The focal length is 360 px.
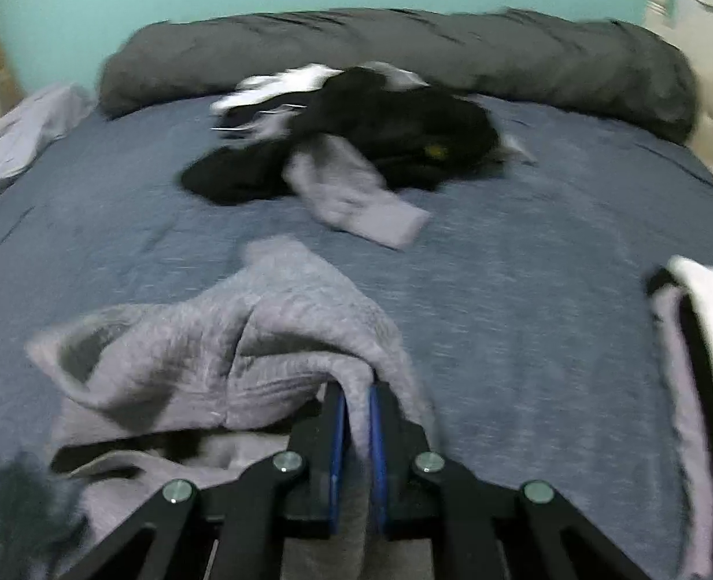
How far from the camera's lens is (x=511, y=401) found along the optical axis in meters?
0.263

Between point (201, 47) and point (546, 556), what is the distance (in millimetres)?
1009

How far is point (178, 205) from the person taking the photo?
460mm

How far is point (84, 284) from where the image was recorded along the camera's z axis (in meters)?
0.384

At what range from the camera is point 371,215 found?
15.86 inches

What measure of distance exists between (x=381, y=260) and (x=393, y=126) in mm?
185

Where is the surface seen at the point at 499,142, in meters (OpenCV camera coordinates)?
(0.205, -0.212, 0.447)

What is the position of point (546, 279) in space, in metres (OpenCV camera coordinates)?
(0.204, -0.011, 0.341)

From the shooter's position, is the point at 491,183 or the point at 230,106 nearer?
the point at 491,183

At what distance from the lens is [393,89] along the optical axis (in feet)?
1.413

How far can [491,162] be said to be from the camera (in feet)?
1.593

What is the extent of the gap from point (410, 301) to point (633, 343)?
245 millimetres

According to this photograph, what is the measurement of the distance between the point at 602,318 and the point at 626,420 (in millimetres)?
113

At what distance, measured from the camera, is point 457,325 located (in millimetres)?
315

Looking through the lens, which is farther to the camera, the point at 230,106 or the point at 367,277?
the point at 230,106

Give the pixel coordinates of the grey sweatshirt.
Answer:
[241,332]

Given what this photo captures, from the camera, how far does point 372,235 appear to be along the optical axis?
0.388 metres

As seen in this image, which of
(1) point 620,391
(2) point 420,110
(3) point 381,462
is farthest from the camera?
(2) point 420,110
